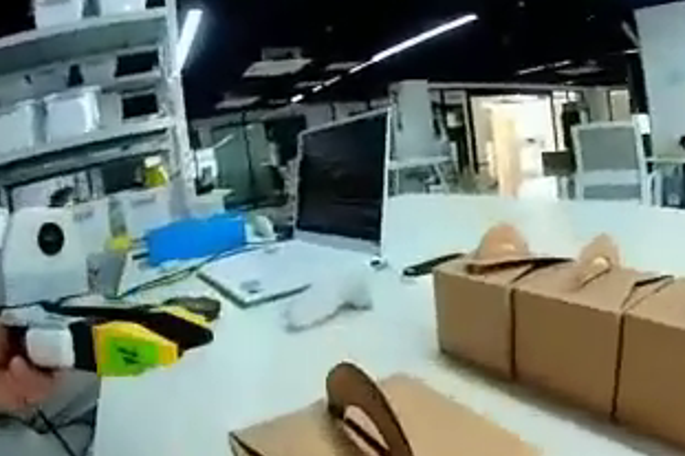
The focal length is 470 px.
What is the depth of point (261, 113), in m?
5.746
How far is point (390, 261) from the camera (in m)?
0.809
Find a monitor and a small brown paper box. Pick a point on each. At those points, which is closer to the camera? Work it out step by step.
Monitor: pixel (340, 190), depth ≈ 85.9 cm
Small brown paper box: pixel (571, 307), depth ≈ 28.9 cm
Compare the depths: 28.9 < 85.9
Closer: small brown paper box
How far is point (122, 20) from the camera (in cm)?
179.3
